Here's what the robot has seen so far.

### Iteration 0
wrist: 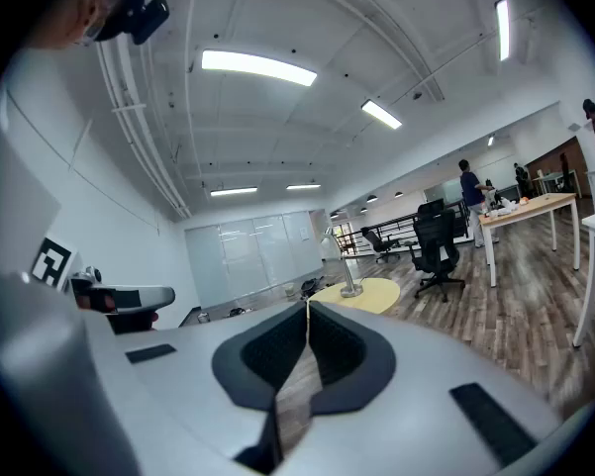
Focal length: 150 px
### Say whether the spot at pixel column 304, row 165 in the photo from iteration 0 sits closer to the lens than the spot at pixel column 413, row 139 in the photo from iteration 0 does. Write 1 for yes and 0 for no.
0

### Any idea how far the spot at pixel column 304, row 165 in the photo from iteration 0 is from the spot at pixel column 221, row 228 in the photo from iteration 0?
3.48 m


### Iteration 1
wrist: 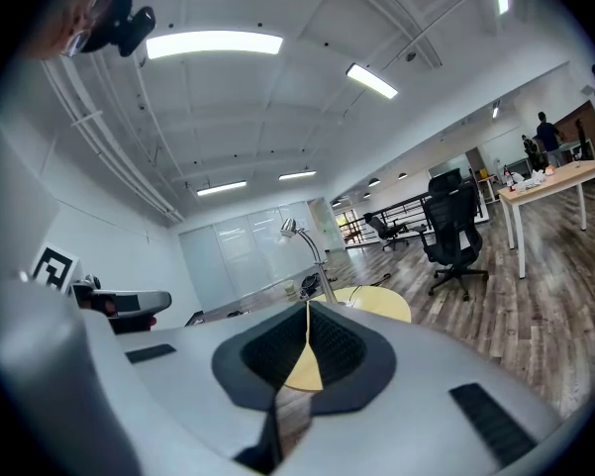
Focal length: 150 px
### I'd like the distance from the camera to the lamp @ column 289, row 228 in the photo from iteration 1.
0.55 m

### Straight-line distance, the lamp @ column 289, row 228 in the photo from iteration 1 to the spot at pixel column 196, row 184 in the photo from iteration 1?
4.67 m


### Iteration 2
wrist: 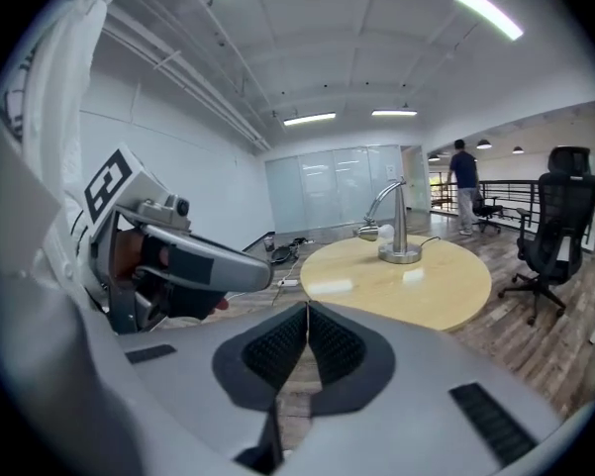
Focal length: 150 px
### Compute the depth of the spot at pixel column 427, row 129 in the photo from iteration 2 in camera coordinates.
3.06 m

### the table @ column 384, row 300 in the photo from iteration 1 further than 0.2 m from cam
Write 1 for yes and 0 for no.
1

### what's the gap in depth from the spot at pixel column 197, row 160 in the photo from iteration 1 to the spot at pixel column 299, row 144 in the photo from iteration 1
0.88 m

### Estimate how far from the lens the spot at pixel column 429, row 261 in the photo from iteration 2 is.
0.36 m

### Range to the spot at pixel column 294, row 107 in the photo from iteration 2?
3.26 m

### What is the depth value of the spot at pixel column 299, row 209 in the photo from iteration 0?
5.75 m

